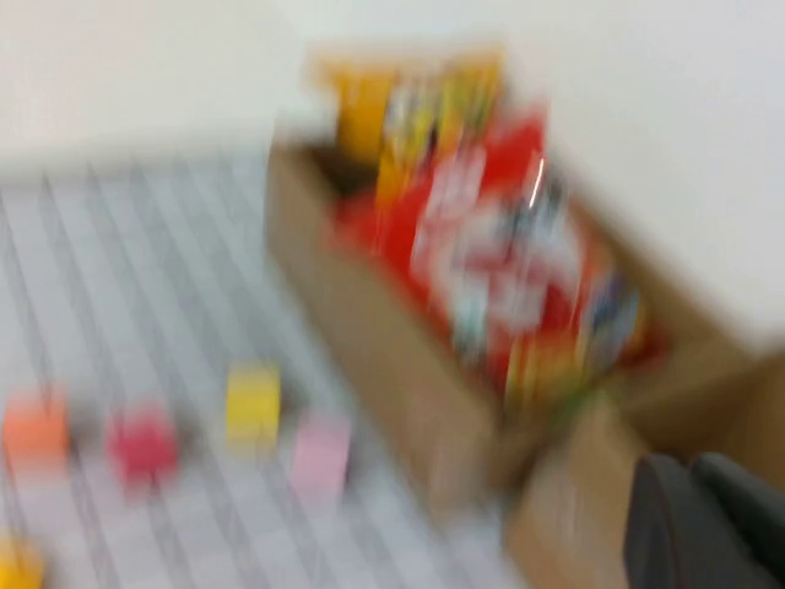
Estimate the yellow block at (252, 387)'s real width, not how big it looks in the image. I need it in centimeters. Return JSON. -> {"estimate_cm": 3.7}
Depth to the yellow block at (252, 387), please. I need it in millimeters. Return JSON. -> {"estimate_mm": 512}
